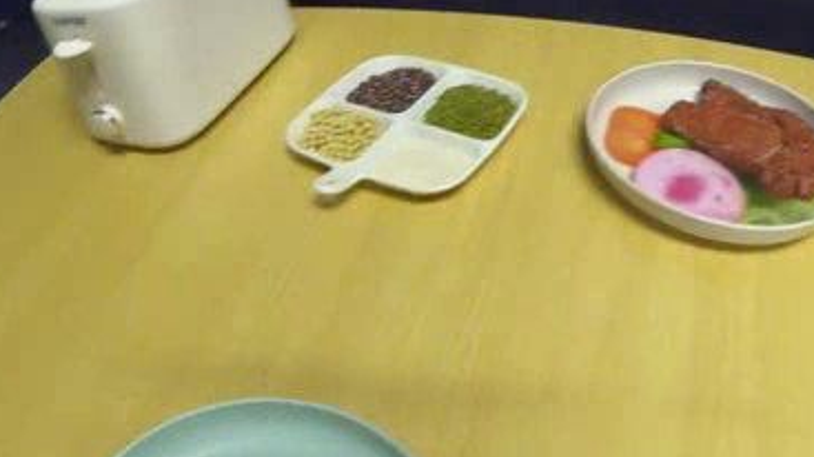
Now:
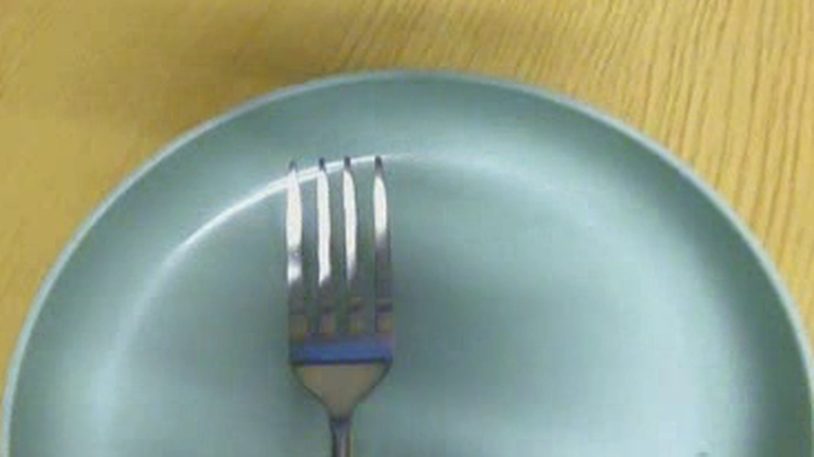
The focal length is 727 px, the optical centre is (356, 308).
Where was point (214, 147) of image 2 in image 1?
[155, 440]
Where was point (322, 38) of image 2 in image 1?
[221, 370]
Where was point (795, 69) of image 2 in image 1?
[508, 352]
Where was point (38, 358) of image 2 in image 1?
out of view
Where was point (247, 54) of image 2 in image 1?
[180, 380]
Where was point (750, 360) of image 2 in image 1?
out of view
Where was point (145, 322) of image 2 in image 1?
out of view
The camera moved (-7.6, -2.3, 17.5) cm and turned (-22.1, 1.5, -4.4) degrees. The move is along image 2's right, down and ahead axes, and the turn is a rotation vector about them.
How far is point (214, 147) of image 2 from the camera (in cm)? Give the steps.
Same point in image 1: (155, 440)
Lens distortion: too large to triangulate
Estimated depth: about 18.6 cm
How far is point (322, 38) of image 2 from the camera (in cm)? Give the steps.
Same point in image 1: (221, 370)
Lens distortion: too large to triangulate
Estimated depth: about 23.0 cm
